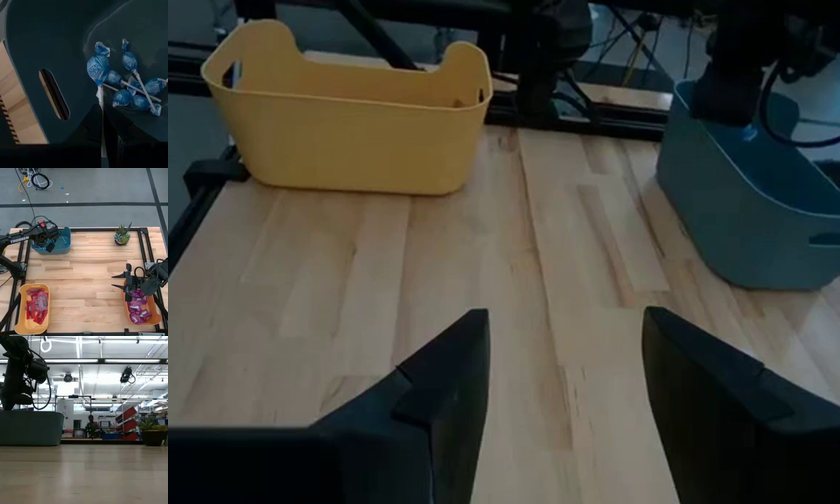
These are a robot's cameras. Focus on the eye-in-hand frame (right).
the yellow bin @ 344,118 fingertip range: 15.8 inches
